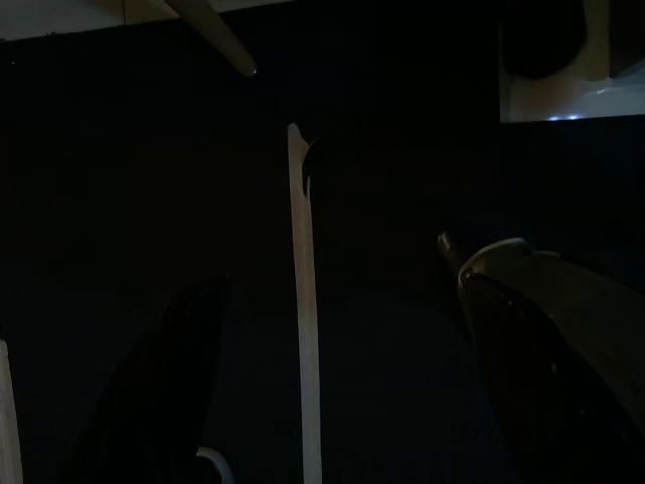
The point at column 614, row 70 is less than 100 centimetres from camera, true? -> Yes
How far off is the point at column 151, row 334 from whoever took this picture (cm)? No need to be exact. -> Roughly 7 centimetres from the viewpoint.
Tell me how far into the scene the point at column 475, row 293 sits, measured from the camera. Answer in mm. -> About 99 millimetres.
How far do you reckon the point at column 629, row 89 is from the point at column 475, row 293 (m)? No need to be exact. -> About 0.48 metres.
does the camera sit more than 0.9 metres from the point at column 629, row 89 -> No
